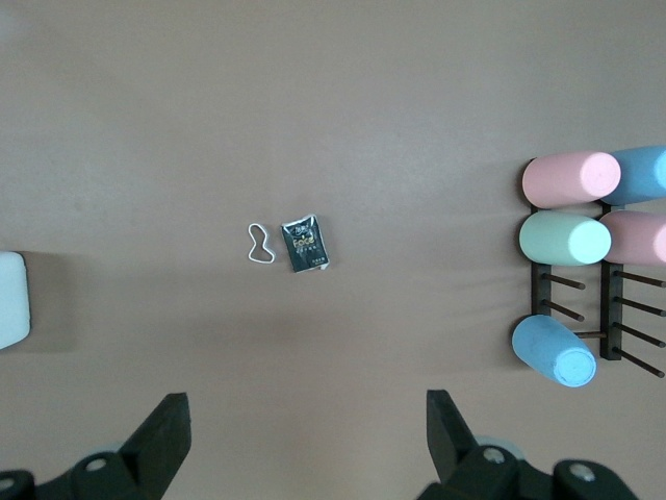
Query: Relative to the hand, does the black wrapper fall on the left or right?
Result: Left, that's it.
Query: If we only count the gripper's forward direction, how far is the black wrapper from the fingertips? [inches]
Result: 16.6 inches from the fingertips.
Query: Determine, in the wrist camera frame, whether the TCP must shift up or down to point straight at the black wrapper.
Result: Up, in the image.
